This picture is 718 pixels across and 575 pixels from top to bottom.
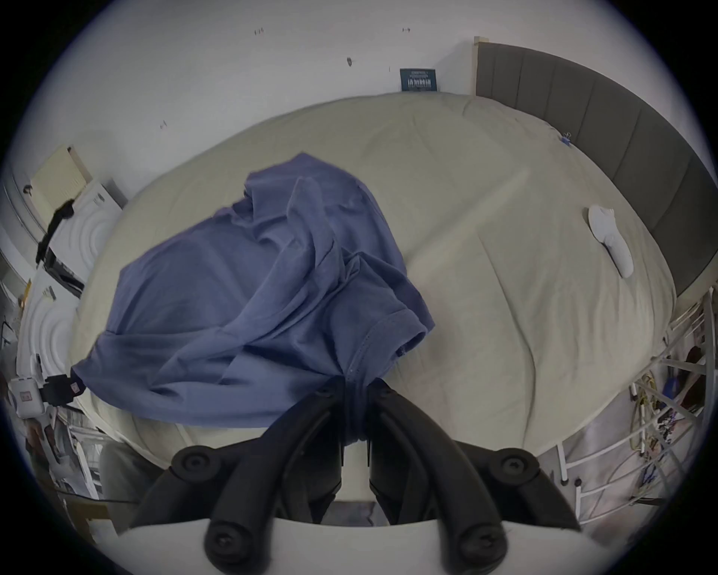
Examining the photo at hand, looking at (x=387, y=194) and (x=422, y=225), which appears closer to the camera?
(x=422, y=225)

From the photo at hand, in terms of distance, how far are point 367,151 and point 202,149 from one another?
3.435 ft

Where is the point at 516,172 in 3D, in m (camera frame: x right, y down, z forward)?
(0.271, -0.200, 0.264)

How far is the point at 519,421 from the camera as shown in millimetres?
124

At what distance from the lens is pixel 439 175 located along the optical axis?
0.911 ft

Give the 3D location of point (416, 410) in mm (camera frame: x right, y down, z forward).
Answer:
(22, 46, 70)

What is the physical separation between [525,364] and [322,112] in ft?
2.714

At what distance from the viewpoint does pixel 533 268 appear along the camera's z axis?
0.189m

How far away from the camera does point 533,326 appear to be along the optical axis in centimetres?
16.0

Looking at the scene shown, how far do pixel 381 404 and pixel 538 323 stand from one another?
0.191 metres

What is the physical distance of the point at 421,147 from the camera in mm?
324

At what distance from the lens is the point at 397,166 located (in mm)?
301

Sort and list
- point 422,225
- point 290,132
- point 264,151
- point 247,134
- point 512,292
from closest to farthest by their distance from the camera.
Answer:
point 512,292 → point 422,225 → point 264,151 → point 290,132 → point 247,134

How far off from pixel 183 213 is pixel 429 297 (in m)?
0.528

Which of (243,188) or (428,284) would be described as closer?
(428,284)

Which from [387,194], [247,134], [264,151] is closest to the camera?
[387,194]

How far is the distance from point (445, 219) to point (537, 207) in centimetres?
16.3

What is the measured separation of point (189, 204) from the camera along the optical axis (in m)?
0.373

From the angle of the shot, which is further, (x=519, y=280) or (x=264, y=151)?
(x=264, y=151)

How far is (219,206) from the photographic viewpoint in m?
0.330

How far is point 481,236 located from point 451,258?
54 mm

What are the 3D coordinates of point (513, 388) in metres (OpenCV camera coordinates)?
(0.134, 0.087, 0.140)

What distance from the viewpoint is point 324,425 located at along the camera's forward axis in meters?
0.065
